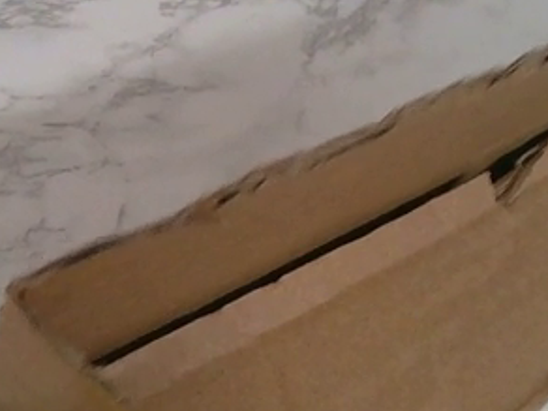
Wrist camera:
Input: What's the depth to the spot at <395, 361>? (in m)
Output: 0.155 meters
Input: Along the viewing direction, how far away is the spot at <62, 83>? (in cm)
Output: 38.1 centimeters
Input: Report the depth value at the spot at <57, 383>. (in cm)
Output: 8.9 centimeters
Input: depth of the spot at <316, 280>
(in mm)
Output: 153 millimeters
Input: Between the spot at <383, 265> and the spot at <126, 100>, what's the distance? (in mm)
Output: 256 millimeters
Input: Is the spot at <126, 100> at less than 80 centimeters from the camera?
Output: yes
